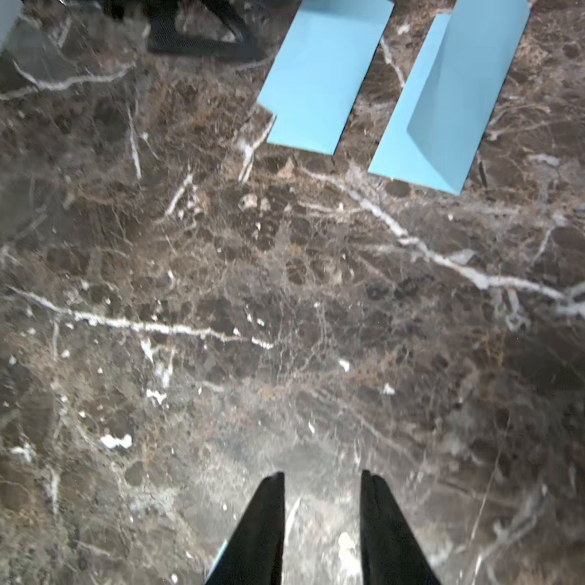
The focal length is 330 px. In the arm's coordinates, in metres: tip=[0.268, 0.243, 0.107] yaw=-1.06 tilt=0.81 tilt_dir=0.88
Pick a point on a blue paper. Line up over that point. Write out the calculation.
Blue paper: pixel (337, 29)
Spot straight below the gripper: (381, 446)
Gap right in the picture ~ -0.019 m
Gap up in the picture ~ 0.280 m
Picture right, in the arm's axes = (cos(yaw), sin(yaw)) = (cos(-1.06), sin(-1.06)) = (0.489, -0.872)
Picture up, in the arm's axes = (-sin(yaw), cos(yaw)) = (0.872, 0.489)
Move = gap right * picture right + gap up * picture up = -0.019 * (0.489, -0.872) + 0.280 * (0.872, 0.489) = (0.235, 0.153) m
Goal = tip + move = (0.268, 0.243) + (0.235, 0.153) = (0.503, 0.396) m
Length of the move = sqrt(0.235**2 + 0.153**2) = 0.280 m
Lined up already (within 0.02 m)? 0.280 >= 0.02, so no
